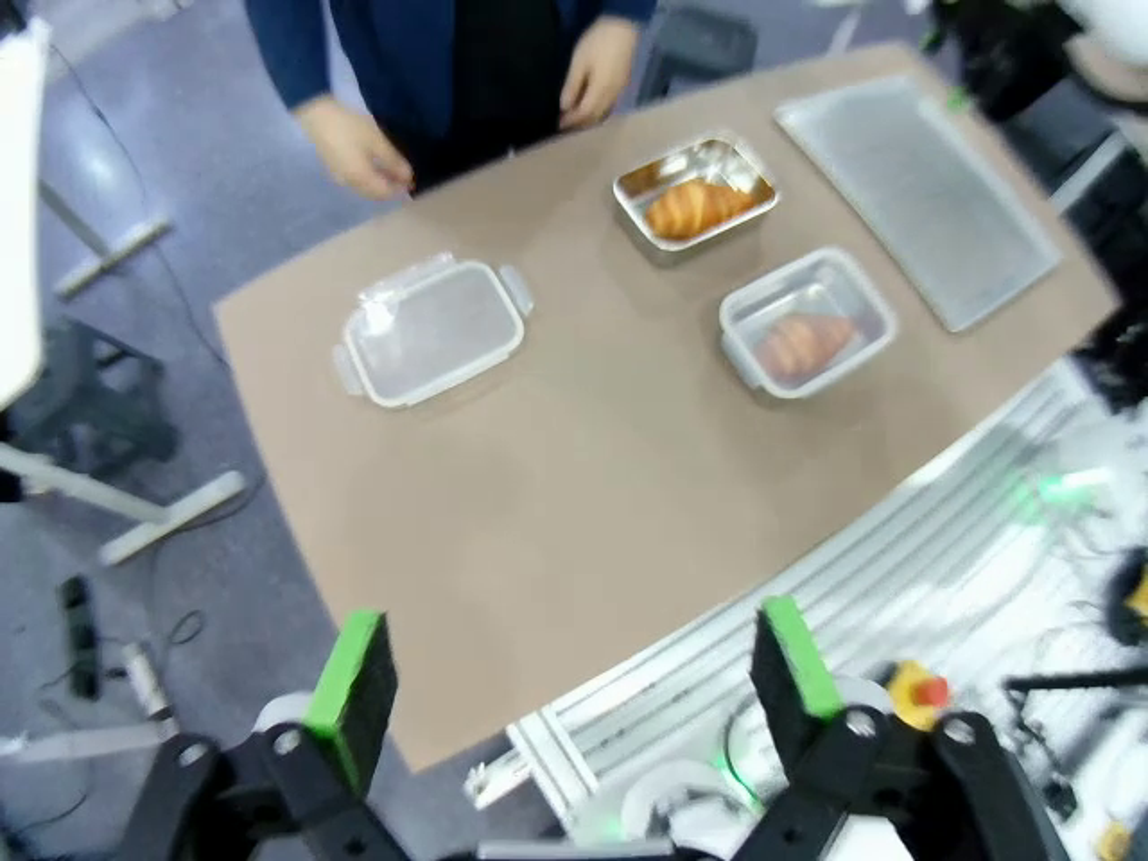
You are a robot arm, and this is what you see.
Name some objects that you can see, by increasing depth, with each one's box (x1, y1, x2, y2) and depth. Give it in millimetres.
1. red emergency stop button: [911, 676, 951, 709], 650 mm
2. croissant: [755, 314, 856, 384], 674 mm
3. clear plastic container lid: [335, 255, 533, 409], 706 mm
4. metal food container: [719, 248, 899, 400], 713 mm
5. croissant: [646, 179, 755, 240], 729 mm
6. metal food container: [613, 133, 780, 264], 764 mm
7. translucent plastic tray: [777, 77, 1060, 332], 785 mm
8. gray plastic stool: [11, 321, 179, 479], 1248 mm
9. black power strip: [59, 576, 100, 700], 1429 mm
10. gray plastic stool: [637, 7, 757, 104], 1502 mm

